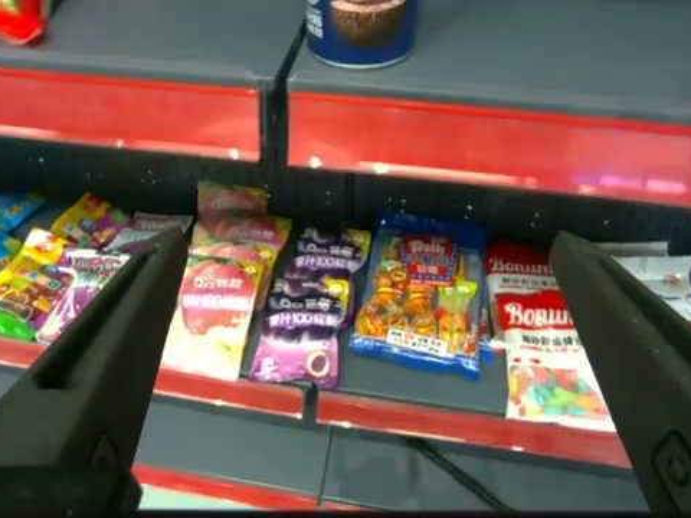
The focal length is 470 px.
Q: need distance pixel 507,340 to pixel 262,320
a) 314 millimetres
b) 146 millimetres
A: a
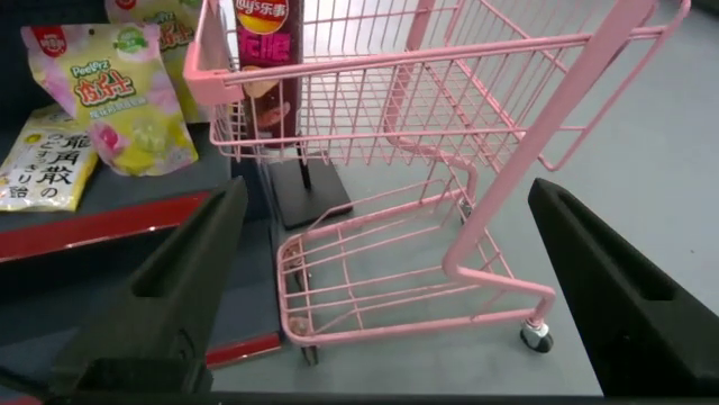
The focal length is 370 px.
Q: need distance pixel 507,304 to pixel 194,185
a) 412 millimetres
b) 830 millimetres
c) 3376 millimetres
d) 1674 millimetres
A: b
